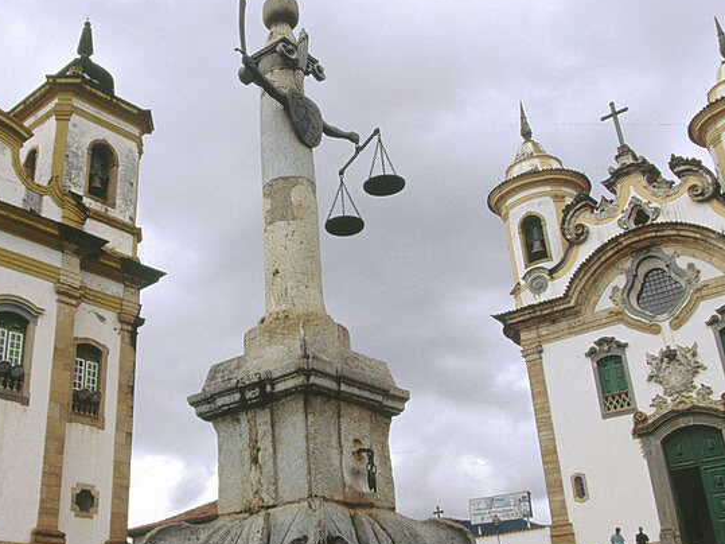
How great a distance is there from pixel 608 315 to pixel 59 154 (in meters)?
15.9

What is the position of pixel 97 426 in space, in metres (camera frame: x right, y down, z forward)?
(-5.97, 3.45, 18.44)

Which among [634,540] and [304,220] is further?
[634,540]

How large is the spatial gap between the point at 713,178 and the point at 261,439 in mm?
22256

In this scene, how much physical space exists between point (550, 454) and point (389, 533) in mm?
21165

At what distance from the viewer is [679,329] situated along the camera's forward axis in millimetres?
23345

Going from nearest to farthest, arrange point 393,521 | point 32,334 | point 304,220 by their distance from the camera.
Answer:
1. point 393,521
2. point 304,220
3. point 32,334

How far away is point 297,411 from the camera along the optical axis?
4923mm

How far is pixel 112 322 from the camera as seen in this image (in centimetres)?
1970

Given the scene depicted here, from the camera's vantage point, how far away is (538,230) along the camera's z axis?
92.4 ft

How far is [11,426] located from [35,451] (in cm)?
74

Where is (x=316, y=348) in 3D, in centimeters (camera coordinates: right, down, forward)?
(-29, 46, 507)

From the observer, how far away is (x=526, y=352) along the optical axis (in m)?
26.2

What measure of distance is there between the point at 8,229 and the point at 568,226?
1699 cm

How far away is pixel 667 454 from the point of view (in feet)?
74.4

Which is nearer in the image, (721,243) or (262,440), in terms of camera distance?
(262,440)

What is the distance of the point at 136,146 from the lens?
2231 cm

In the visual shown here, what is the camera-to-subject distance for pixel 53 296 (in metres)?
18.2

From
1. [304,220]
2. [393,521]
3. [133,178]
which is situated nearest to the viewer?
[393,521]

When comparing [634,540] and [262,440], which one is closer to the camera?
[262,440]

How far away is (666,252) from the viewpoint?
24.3 metres

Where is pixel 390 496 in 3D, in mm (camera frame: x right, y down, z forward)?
(160, 1368, 5245)

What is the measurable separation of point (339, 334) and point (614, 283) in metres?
20.9
